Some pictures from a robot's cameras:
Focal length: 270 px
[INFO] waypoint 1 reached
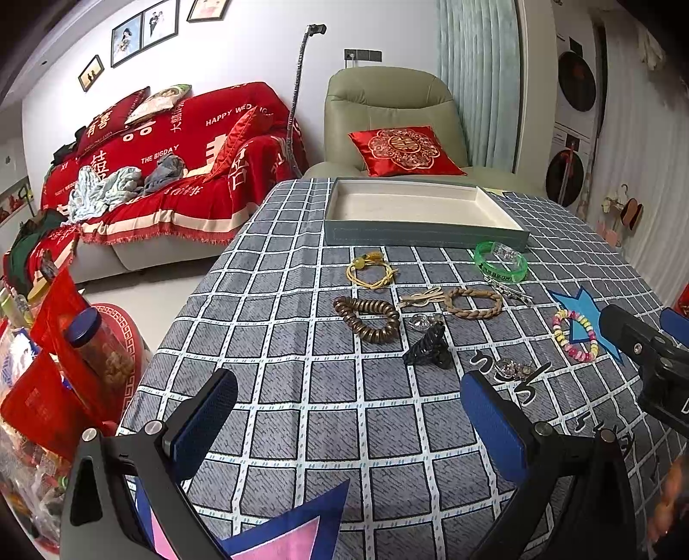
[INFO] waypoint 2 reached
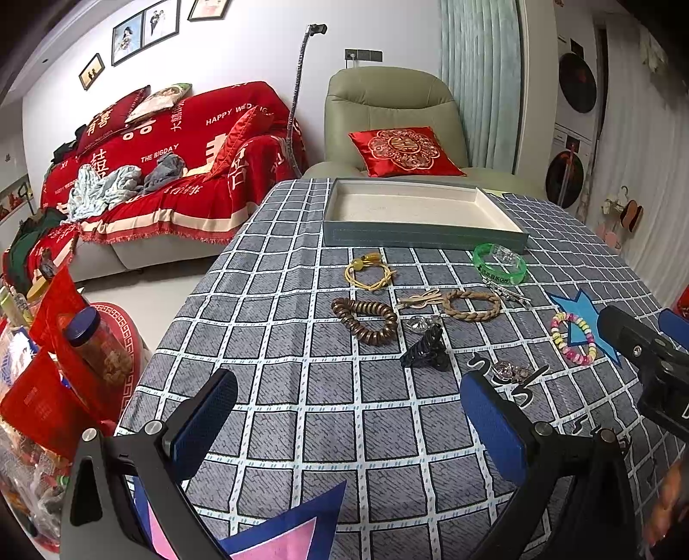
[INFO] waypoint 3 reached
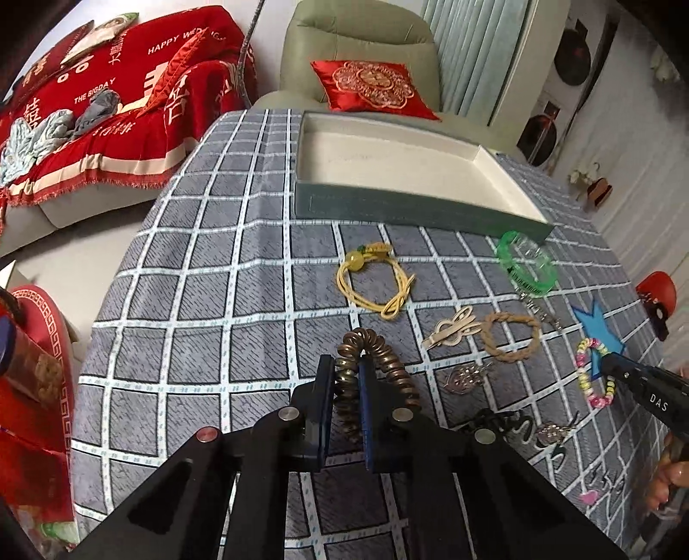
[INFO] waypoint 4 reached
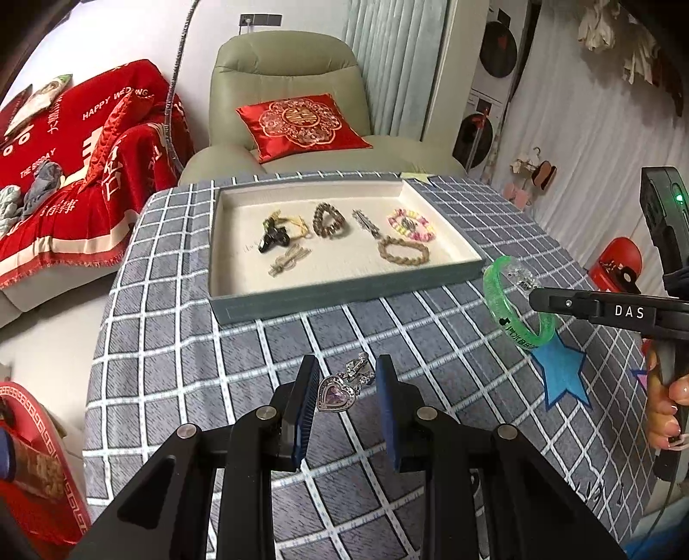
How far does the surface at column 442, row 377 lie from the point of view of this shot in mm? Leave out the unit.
205
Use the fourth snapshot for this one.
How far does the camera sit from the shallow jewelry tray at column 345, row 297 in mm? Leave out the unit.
236
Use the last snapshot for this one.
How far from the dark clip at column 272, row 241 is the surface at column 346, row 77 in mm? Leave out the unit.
1255
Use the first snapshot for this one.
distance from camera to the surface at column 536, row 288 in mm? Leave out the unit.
263
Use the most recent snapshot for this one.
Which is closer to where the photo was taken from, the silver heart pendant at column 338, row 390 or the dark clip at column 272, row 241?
silver heart pendant
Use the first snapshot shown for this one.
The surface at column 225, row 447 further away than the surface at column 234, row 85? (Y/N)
N
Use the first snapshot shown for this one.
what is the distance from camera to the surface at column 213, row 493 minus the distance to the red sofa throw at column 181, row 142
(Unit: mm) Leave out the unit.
-1089
